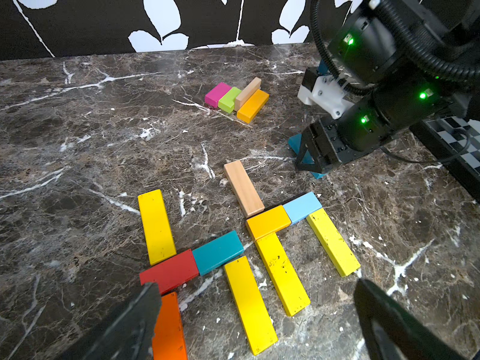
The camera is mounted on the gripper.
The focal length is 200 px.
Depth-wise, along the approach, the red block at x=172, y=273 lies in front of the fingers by 9.7 centimetres.
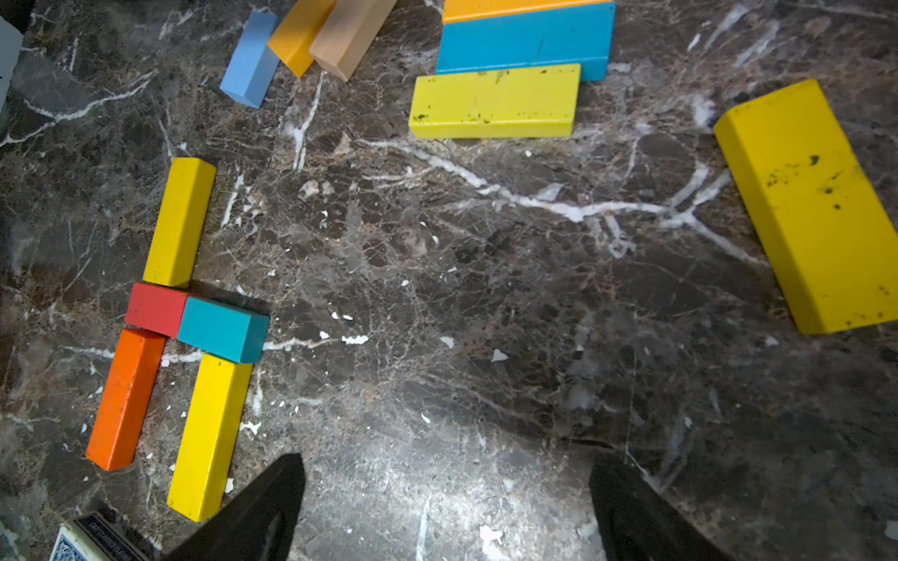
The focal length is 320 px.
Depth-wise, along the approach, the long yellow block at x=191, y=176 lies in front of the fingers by 17.8 centimetres.
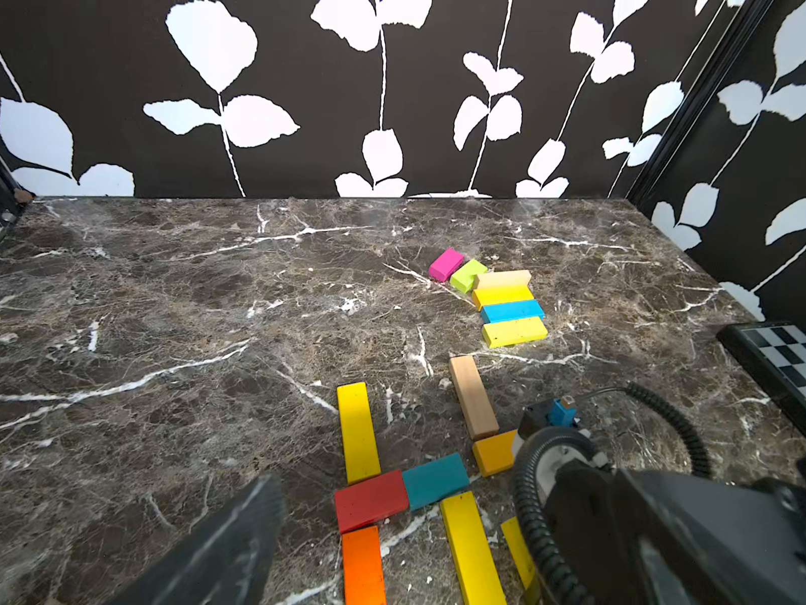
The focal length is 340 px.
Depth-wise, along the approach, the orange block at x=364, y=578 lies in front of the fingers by 7.6 centimetres.
